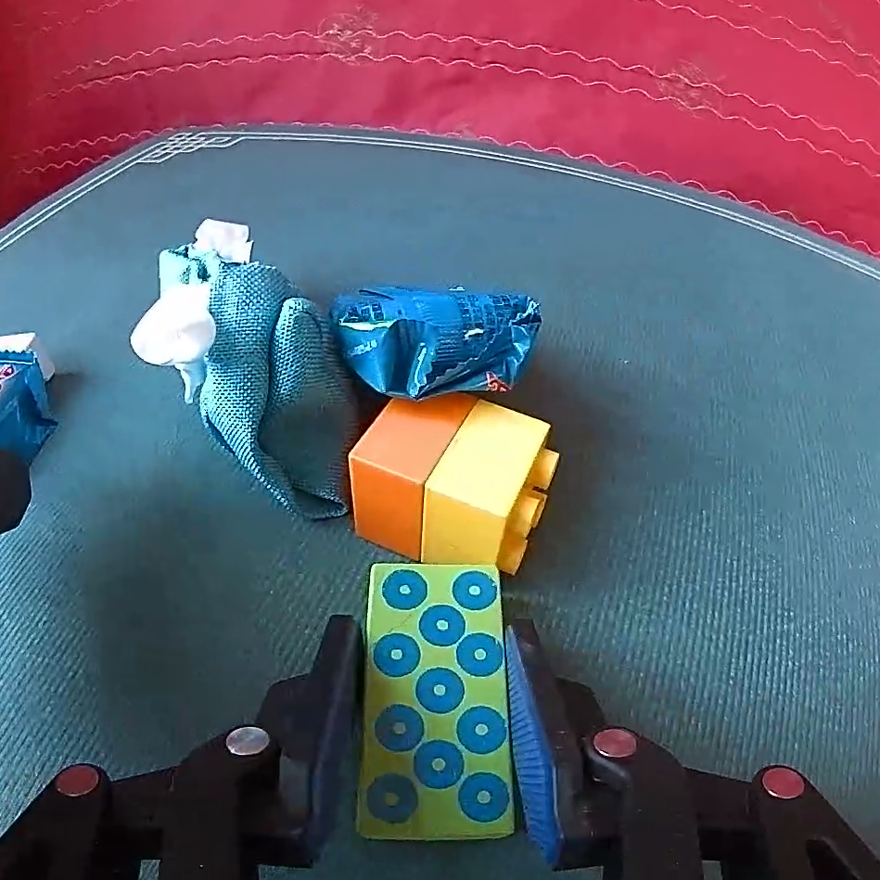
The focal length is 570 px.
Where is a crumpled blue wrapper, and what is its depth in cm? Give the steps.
Position in the image: (436, 338)
Edges: (339, 341), (533, 346)
Size in the image = sqrt((533 - 339)^2 + (346 - 341)^2) = 194 px
True size ≈ 4.5 cm
Depth = focal length * true size / size in the image = 570 * 4.5 / 194 = 13.2 cm
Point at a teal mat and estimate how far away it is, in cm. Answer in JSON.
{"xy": [797, 505], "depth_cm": 16.1}
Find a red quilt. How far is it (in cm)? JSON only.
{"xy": [519, 23], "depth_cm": 38.2}
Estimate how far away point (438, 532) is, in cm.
13.1
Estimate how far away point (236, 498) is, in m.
0.155
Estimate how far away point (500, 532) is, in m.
0.120
